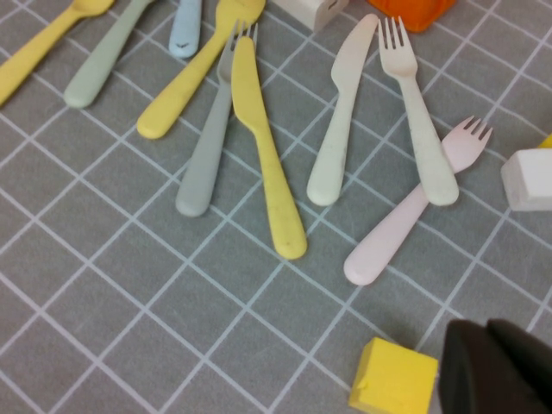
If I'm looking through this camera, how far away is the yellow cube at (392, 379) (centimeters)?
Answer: 27.2 cm.
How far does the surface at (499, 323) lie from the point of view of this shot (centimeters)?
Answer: 11.3 cm.
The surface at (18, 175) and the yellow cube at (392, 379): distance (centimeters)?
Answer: 26.7 cm.
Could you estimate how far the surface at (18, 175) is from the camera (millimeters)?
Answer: 349 mm.
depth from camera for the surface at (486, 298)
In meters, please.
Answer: 0.326 m.
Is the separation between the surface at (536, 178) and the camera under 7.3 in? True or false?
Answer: False.
